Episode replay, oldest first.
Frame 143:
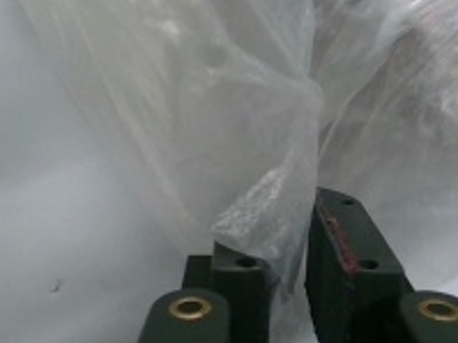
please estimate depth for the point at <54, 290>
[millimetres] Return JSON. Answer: {"estimate_mm": 104}
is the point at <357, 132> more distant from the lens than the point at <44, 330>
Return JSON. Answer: {"estimate": true}
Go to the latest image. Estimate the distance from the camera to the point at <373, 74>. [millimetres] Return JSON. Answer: {"estimate_mm": 139}
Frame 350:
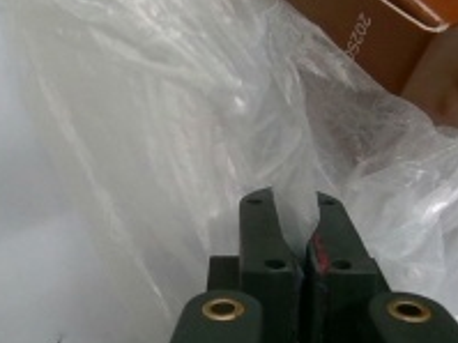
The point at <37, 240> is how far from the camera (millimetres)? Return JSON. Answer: {"estimate_mm": 107}
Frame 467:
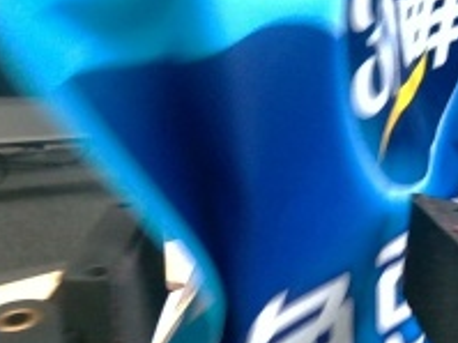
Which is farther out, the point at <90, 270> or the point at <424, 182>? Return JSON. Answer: {"estimate": "point at <424, 182>"}
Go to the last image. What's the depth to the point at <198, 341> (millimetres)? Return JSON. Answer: {"estimate_mm": 101}
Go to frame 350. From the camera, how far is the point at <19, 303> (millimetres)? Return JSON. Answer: {"estimate_mm": 99}
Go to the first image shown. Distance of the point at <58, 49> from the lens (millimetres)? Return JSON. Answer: {"estimate_mm": 121}
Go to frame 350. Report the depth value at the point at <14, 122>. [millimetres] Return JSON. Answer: {"estimate_mm": 115}
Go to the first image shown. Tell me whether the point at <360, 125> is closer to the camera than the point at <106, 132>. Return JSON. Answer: {"estimate": false}
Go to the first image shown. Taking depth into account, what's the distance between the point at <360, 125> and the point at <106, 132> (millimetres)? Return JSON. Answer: {"estimate_mm": 64}
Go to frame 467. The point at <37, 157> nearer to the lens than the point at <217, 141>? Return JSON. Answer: {"estimate": false}
